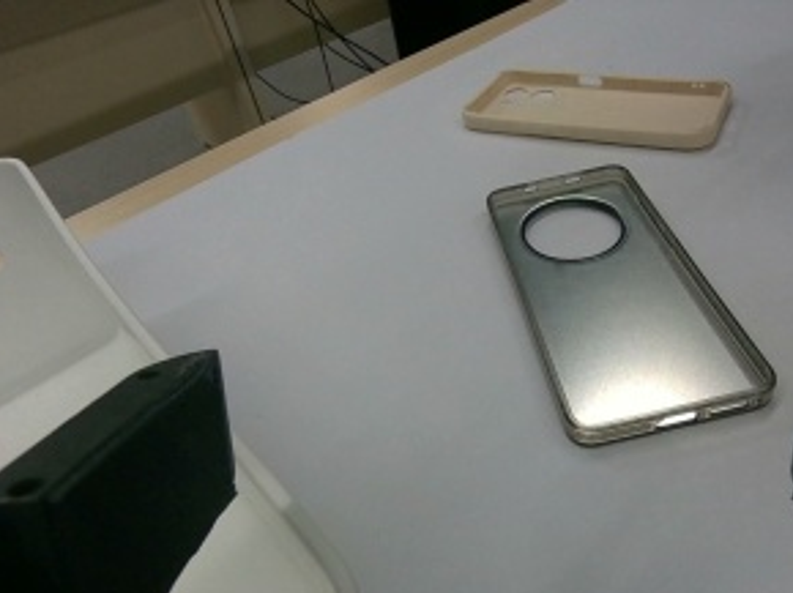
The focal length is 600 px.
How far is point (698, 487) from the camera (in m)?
0.200
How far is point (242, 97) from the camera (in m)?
1.624
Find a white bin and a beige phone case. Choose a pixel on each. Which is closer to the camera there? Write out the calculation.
White bin: pixel (9, 321), depth: about 26.6 cm
Beige phone case: pixel (602, 107), depth: about 40.7 cm
Comparison: 26.6 < 40.7
Answer: white bin
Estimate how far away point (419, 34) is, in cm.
149.4
